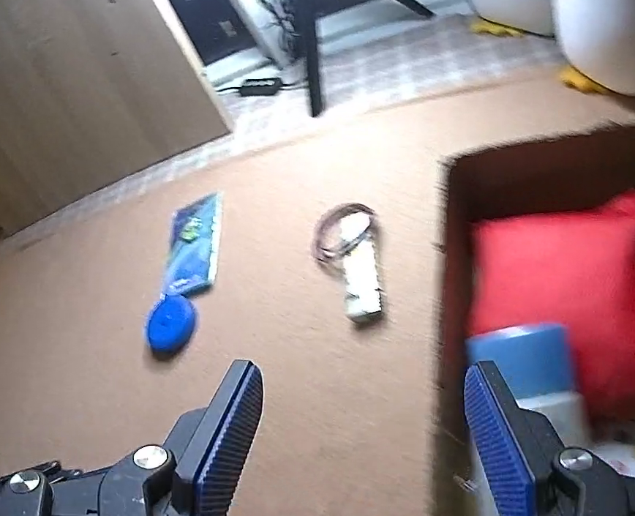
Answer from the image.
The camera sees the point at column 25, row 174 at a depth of sixty-one centimetres.
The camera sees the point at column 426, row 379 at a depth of twenty-five centimetres.
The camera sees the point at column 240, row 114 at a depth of fifty-three centimetres.
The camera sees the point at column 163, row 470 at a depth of eight centimetres.
